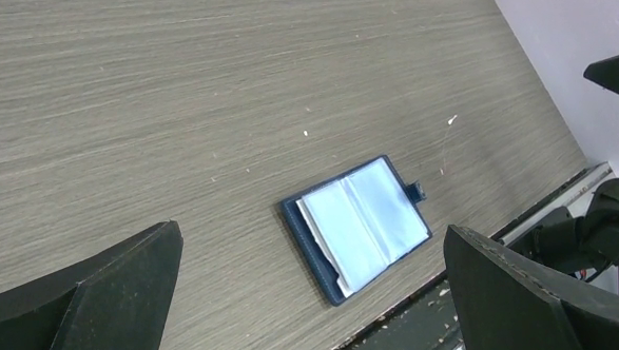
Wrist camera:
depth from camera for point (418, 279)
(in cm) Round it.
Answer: Somewhere near 46cm.
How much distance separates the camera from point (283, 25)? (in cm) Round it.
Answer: I'd say 50cm.
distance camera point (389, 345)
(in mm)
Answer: Point (389, 345) sits about 414mm away.
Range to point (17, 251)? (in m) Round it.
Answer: That's 0.30m.
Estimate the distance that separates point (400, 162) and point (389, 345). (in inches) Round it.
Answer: The distance is about 8in.
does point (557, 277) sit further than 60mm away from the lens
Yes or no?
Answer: yes
